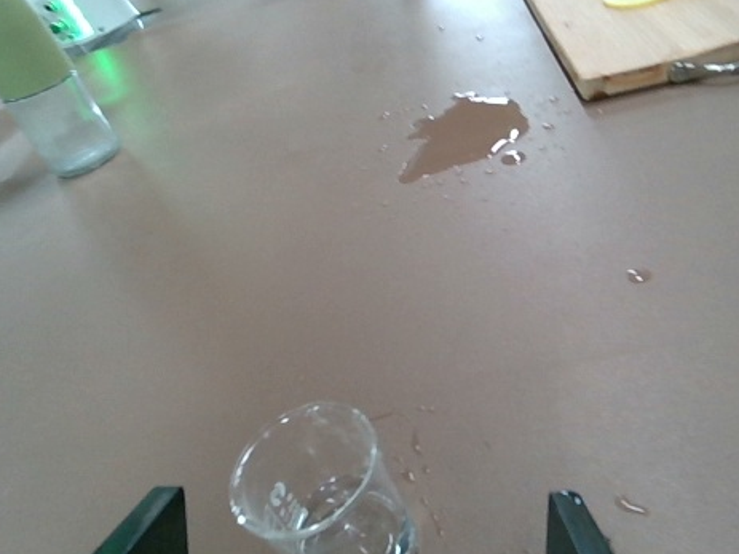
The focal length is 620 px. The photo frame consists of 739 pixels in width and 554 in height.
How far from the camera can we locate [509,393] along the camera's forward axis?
262mm

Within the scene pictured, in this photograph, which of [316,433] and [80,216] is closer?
[316,433]

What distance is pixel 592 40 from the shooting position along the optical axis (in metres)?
0.478

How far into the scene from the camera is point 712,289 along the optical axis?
271mm

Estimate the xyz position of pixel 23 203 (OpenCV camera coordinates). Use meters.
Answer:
(-0.329, -0.070, 0.608)

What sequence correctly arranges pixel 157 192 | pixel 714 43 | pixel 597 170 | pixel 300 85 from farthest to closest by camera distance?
pixel 300 85
pixel 157 192
pixel 714 43
pixel 597 170

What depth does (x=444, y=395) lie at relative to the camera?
0.895 ft

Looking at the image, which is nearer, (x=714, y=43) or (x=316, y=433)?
(x=316, y=433)

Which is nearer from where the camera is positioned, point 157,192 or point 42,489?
point 42,489

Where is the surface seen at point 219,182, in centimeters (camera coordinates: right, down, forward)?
(-12.2, -7.7, 51.6)

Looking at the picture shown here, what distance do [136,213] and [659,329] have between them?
0.414 meters

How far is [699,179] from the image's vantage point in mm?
334

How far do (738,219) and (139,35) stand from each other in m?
1.039

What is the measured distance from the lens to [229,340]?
1.149 feet

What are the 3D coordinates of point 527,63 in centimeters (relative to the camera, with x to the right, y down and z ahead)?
(13.6, -18.4, 52.3)

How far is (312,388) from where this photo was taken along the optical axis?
0.301 m

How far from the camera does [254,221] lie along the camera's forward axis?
449mm

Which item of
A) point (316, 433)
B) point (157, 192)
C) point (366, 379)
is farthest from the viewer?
point (157, 192)

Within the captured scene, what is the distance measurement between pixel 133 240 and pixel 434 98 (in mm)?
268

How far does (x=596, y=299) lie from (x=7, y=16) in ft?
1.788

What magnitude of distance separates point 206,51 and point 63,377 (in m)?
0.615

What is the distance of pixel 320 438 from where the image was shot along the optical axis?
22.3cm

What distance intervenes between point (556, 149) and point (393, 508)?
0.278m
